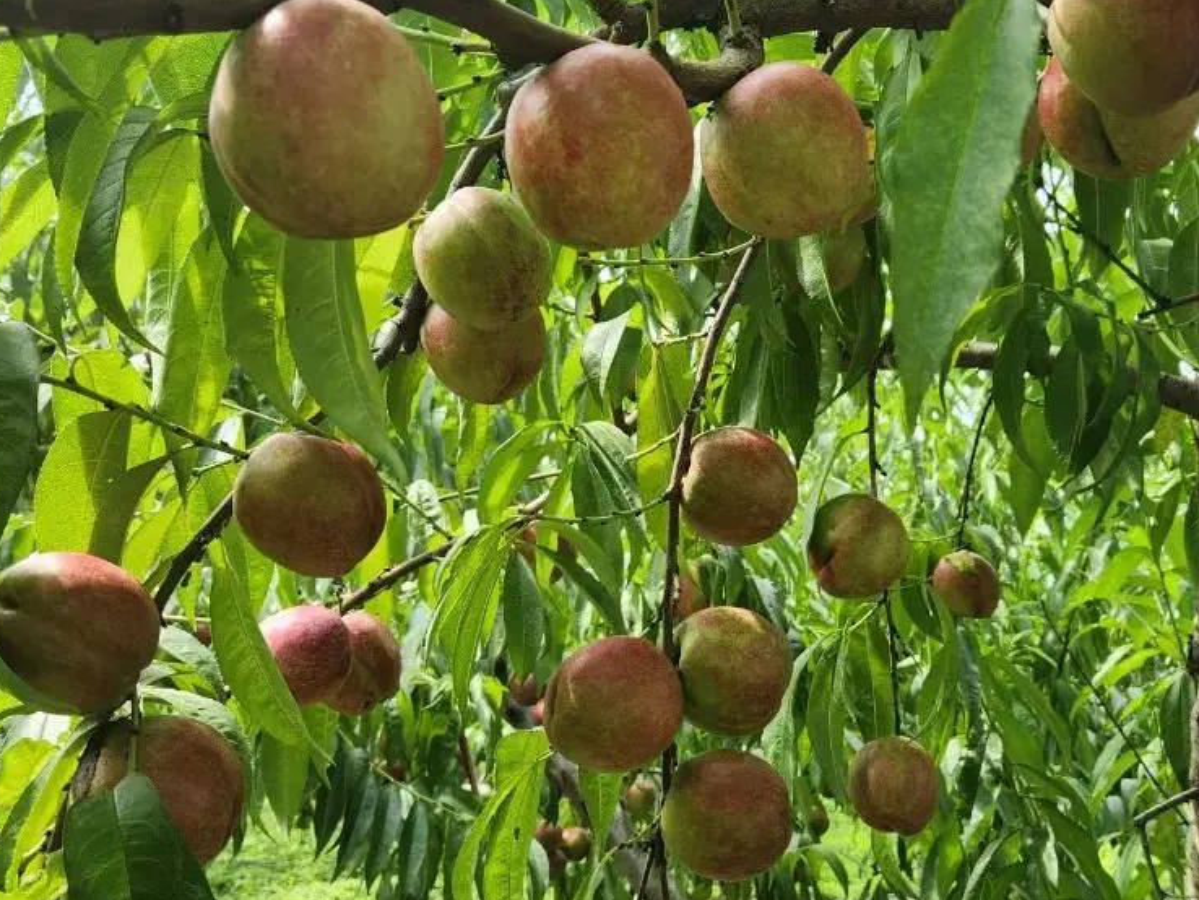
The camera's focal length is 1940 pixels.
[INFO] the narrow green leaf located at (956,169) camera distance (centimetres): 46.4
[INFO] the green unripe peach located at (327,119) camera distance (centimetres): 52.1
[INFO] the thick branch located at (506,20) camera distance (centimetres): 57.9
